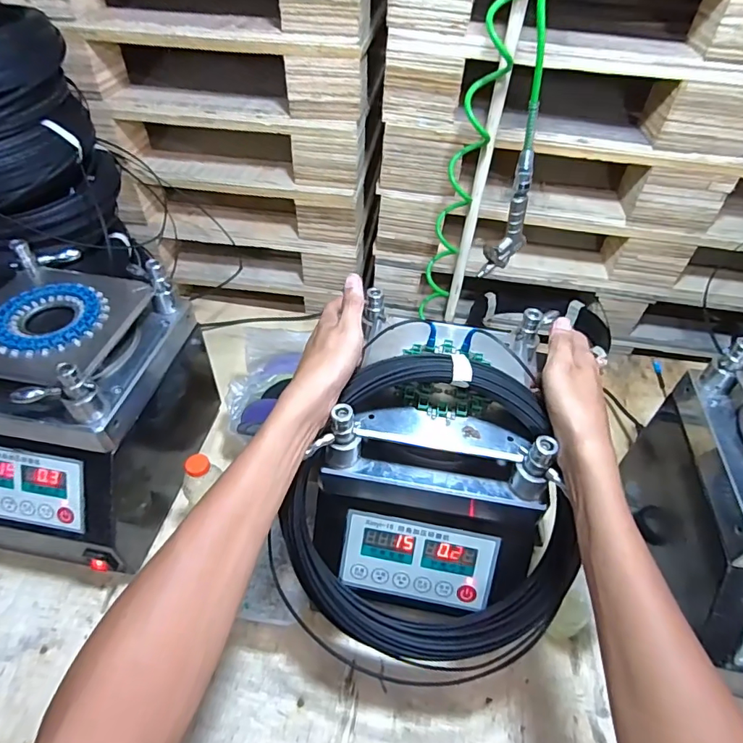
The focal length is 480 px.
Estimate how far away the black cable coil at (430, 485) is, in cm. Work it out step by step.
Endpoints: (430, 352), (430, 661)
Actual size ~ 29.8 cm
Size in pixels = 661 - 352 = 309 px
Depth = focal length * actual size / size in pixels = 480 * 29.8 / 309 = 46.3 cm
